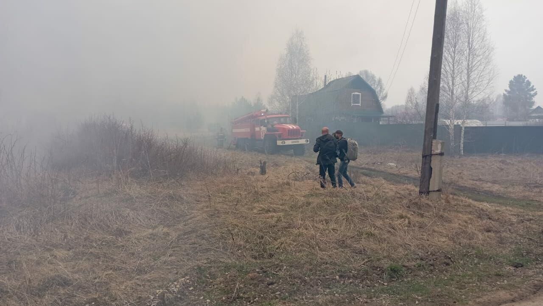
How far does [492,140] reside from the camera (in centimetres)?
1756

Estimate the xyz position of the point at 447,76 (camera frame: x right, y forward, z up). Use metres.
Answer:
(9.46, 16.94, 4.09)

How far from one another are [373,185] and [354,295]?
502 centimetres

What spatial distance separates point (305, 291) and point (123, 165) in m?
6.55

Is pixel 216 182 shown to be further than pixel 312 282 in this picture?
Yes

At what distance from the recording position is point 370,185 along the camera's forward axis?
779 cm

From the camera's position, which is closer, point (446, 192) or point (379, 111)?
point (446, 192)

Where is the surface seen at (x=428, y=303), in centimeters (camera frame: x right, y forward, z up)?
(148, 298, -142)

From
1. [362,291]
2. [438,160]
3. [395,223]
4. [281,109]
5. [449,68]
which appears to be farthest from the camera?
[281,109]

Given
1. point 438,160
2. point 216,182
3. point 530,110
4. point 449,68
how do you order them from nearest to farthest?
point 438,160, point 216,182, point 449,68, point 530,110

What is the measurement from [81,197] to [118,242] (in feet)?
8.55

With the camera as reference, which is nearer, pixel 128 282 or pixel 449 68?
pixel 128 282

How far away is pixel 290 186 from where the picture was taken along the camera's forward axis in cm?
728

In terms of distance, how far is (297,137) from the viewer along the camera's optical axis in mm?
17078

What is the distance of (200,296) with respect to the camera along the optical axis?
3070 millimetres

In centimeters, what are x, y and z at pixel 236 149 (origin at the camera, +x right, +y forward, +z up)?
(-224, 2050, 21)

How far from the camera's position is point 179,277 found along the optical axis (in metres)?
3.38

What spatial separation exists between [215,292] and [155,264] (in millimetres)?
916

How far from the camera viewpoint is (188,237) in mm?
4406

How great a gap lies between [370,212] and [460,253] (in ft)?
4.47

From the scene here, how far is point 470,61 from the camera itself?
1655cm

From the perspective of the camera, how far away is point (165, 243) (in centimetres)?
418

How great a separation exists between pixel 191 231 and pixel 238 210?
1096mm
